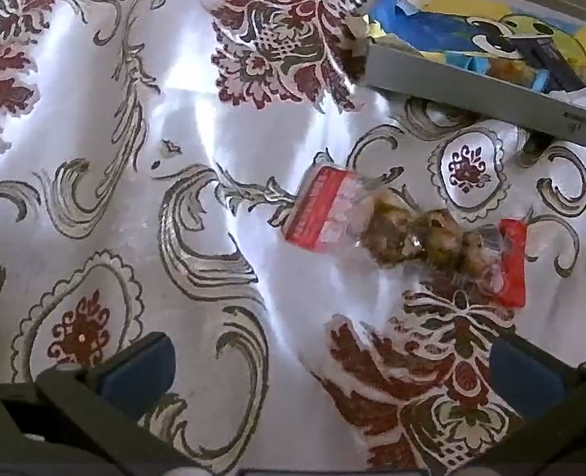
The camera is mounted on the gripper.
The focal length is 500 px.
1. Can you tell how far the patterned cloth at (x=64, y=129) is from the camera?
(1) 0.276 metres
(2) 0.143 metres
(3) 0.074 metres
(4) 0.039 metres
1
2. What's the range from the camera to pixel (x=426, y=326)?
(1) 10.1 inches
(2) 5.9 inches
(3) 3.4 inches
1
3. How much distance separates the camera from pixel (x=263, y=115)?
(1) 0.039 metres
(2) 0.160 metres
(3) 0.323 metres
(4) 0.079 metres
3
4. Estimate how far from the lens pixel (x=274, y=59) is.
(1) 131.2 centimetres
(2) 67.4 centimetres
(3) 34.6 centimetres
3
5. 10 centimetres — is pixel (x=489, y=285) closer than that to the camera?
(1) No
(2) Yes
1
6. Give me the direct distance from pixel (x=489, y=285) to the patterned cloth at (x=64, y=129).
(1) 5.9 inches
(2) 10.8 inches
2
